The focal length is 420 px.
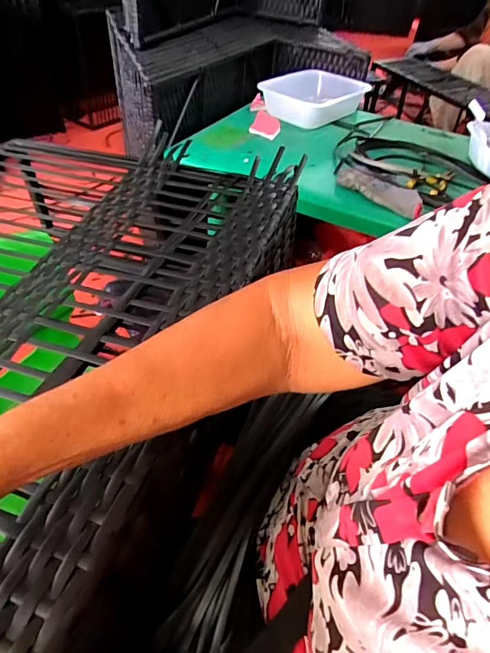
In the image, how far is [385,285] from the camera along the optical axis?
23.9 centimetres

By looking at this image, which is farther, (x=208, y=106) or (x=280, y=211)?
(x=208, y=106)

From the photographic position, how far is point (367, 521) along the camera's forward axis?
0.795 feet

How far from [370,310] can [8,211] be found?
519mm

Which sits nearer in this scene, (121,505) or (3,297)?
(121,505)

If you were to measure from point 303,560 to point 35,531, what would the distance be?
21.3 cm

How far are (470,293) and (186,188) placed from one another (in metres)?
0.475

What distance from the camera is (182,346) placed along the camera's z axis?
0.271m

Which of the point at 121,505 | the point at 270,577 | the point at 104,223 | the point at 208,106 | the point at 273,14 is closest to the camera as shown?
the point at 121,505

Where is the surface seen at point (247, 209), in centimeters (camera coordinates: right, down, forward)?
(0.4, -15.8, 56.4)

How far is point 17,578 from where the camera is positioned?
258 millimetres

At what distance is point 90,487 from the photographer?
0.977ft

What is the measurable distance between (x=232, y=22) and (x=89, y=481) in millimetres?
1334

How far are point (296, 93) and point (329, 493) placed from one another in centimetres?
115.2

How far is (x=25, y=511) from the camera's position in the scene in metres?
0.286

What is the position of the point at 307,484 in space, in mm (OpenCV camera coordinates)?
(58, 146, 386)

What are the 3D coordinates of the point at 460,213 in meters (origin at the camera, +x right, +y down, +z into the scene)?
(0.116, -0.061, 0.225)

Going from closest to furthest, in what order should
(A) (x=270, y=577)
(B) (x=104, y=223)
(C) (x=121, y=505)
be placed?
(C) (x=121, y=505)
(A) (x=270, y=577)
(B) (x=104, y=223)

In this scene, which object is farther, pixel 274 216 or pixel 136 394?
pixel 274 216

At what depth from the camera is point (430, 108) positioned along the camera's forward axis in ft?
6.932

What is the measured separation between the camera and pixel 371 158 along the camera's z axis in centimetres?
95.7

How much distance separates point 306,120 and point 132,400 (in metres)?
1.030

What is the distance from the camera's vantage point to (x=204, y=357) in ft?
0.895
